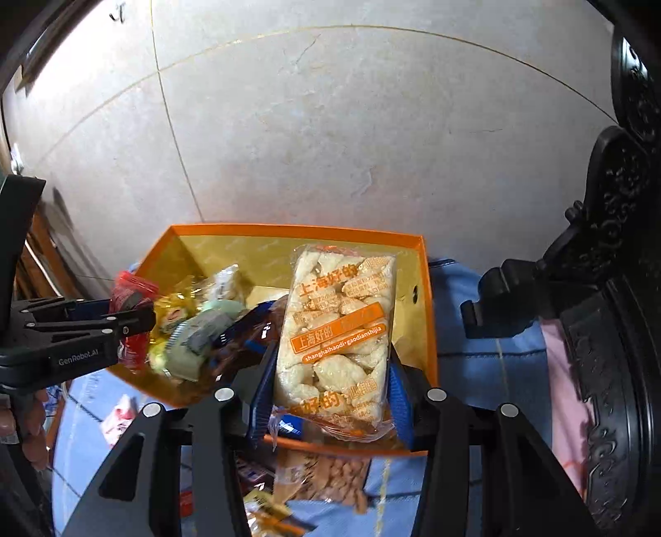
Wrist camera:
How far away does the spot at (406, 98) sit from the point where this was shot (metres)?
About 0.19 m
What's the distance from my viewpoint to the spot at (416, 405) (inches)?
About 3 in
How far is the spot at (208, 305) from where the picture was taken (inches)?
About 11 in
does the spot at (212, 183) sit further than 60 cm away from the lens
No
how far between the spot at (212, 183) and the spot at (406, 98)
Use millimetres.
About 244 mm
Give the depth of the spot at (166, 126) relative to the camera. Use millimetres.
About 216 mm
